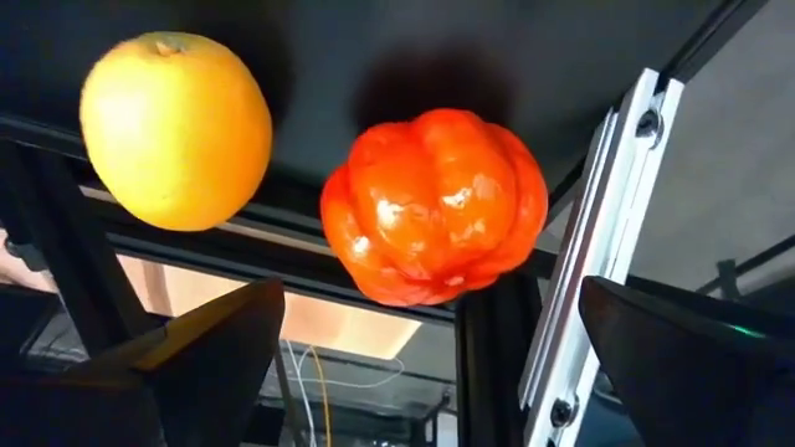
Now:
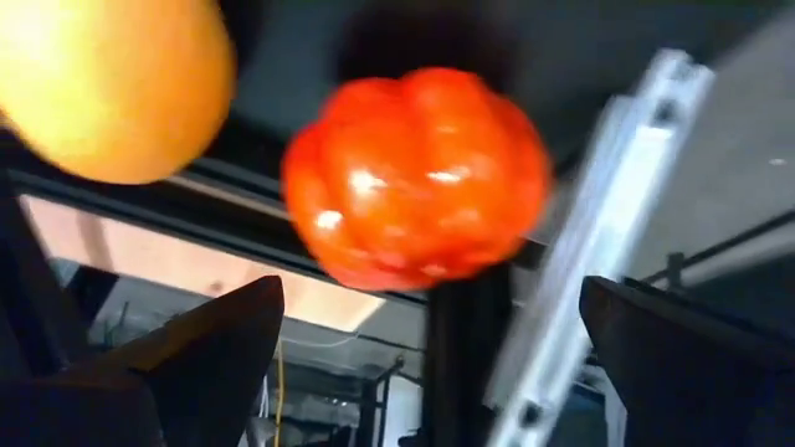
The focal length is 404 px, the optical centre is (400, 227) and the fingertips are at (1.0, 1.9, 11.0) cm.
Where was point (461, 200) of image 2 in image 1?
[469, 217]
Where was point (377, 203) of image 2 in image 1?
[398, 226]
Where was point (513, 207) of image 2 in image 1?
[517, 221]
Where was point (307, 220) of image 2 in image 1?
[343, 246]
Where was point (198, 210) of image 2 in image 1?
[246, 252]
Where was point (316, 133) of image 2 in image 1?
[345, 173]
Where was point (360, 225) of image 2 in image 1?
[386, 246]
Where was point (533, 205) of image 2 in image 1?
[536, 217]
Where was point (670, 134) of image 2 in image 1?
[651, 143]
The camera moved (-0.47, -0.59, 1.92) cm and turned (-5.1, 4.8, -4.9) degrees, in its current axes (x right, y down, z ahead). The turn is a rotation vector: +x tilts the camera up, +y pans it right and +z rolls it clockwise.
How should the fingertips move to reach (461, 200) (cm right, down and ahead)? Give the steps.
Match in image 1: (469, 217)
Lens distortion: small
Without the rotation = (469, 217) rotated by (5.1, -4.8, 4.9) degrees = (437, 186)
Shift in x = 437 - 461 = -24 px
Pixels from centre = 437 - 400 = 37 px
Depth = (focal length * move right - pixels from centre * move ahead) / shift = (404 * (-0.47) - 37 * 1.92) / (-24) = (-189.88 - 71.04) / (-24) = -260.92 / (-24) = 10.9 cm
Right of the camera = (x - centre x) * depth / focal length = (461 - 400) * 10.9 / 404 = 1.6 cm
Down from the camera = (y - centre y) * depth / focal length = (200 - 227) * 10.9 / 404 = -0.7 cm
Offset = (right, down, depth) - fingertips = (1.6, -0.7, 10.9) - (1.0, 1.9, 11.0) = (0.6, -2.6, -0.1) cm
Between the fingers? no
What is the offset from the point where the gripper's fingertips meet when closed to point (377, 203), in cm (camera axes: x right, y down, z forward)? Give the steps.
Match in image 1: (398, 226)
Lens distortion: small
Without the rotation = (398, 226) rotated by (5.1, -4.8, 4.9) degrees = (366, 188)
Shift in y = 188 - 203 = -15 px
Pixels from centre = 188 - 227 = -39 px
Depth = (focal length * move down - pixels from centre * move ahead) / shift = (404 * (-0.59) - (-39) * 1.92) / (-15) = (-238.36 - (-74.88)) / (-15) = -163.48 / (-15) = 10.9 cm
Right of the camera = (x - centre x) * depth / focal length = (377 - 400) * 10.9 / 404 = -0.6 cm
Down from the camera = (y - centre y) * depth / focal length = (203 - 227) * 10.9 / 404 = -0.6 cm
Offset = (right, down, depth) - fingertips = (-0.6, -0.6, 10.9) - (1.0, 1.9, 11.0) = (-1.6, -2.5, -0.1) cm
Between the fingers? no
